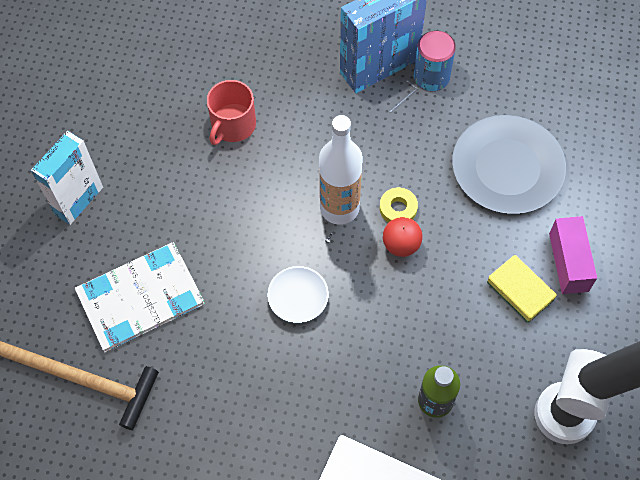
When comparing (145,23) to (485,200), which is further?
(145,23)

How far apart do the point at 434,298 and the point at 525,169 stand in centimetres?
32.8

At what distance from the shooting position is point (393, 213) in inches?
75.03

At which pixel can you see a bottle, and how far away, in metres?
[438, 391], 1.657 metres

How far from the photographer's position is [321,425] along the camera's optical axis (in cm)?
175.2

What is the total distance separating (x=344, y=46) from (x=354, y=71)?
53 millimetres

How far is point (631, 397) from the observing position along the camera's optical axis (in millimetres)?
1769

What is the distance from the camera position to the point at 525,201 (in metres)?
1.923

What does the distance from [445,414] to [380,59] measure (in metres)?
0.706

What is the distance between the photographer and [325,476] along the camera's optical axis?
1.702 m

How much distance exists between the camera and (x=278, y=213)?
1929 millimetres

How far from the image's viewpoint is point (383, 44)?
1.946 m

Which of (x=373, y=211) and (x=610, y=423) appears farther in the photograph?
(x=373, y=211)

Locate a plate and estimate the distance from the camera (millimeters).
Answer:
(509, 164), 1966 millimeters

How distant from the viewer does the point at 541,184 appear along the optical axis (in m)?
1.942

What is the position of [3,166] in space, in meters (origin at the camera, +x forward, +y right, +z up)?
(1.978, -0.620, 0.144)

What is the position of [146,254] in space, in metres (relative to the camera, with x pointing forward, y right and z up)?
(1.880, -0.323, -0.027)

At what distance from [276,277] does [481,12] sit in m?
0.745
